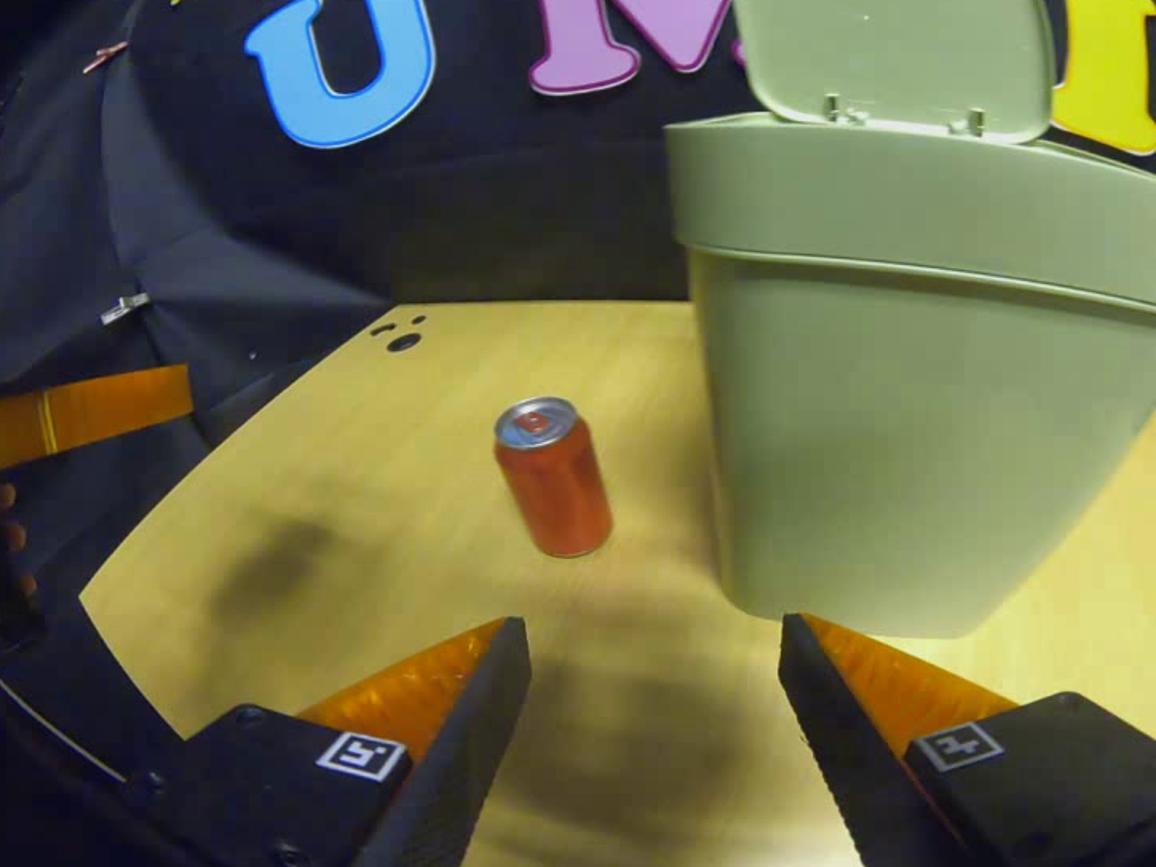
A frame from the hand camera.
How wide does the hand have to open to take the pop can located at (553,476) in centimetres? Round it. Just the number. 6
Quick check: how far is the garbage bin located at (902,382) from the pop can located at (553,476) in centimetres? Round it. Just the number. 21
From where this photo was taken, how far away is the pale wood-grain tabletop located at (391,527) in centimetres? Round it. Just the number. 39
